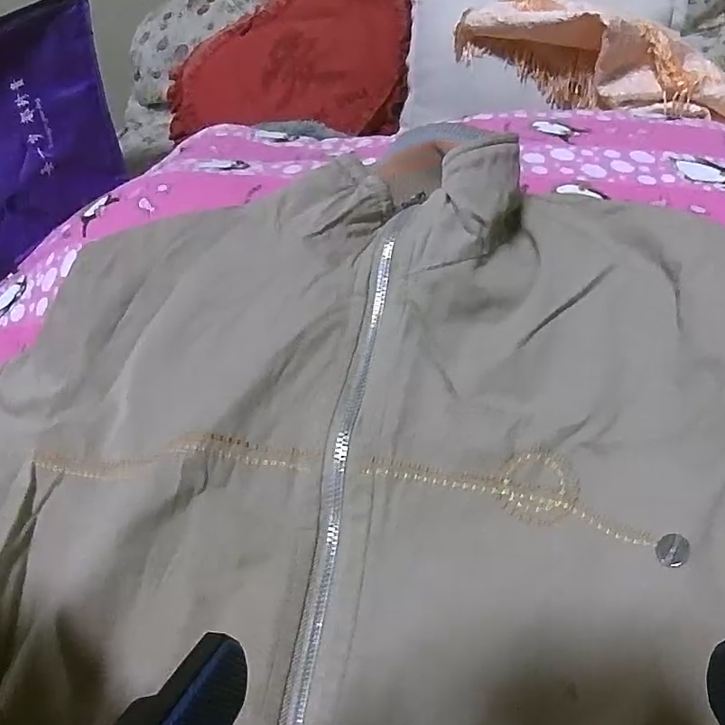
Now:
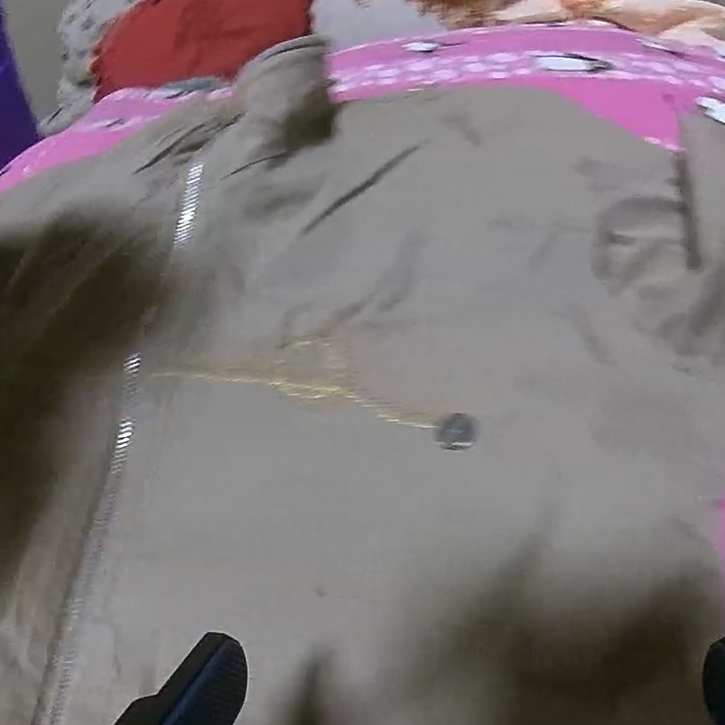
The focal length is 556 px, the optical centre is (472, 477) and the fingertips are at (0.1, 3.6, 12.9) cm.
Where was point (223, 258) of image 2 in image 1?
[428, 357]
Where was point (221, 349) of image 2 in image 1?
[442, 455]
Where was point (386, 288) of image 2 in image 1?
[603, 411]
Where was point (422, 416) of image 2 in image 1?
[643, 535]
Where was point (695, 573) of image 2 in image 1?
out of view
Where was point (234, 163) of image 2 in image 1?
[438, 257]
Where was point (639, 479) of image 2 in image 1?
out of view
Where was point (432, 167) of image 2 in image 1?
[633, 293]
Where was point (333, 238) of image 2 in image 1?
[547, 354]
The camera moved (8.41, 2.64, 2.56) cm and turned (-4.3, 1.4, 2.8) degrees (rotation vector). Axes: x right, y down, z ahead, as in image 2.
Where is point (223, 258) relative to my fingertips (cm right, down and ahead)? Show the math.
Match in image 1: (428, 357)
Lens distortion: too large to triangulate
Depth ≈ 22.1 cm
Right of the camera ≈ -11.4 cm
Down from the camera ≈ -10.0 cm
Offset = (right, down, depth) − fingertips = (-11.4, -10.0, 22.1) − (0.1, 3.6, 12.9) = (-11.5, -13.6, 9.2) cm
Would the fingertips close on that exact spot? no
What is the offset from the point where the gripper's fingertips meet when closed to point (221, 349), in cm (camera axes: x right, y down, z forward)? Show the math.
Match in image 1: (442, 455)
Lens distortion: too large to triangulate
Depth ≈ 21.2 cm
Right of the camera ≈ -10.5 cm
Down from the camera ≈ -5.4 cm
Offset = (right, down, depth) − fingertips = (-10.5, -5.4, 21.2) − (0.1, 3.6, 12.9) = (-10.6, -9.0, 8.3) cm
Would the fingertips close on that exact spot? no
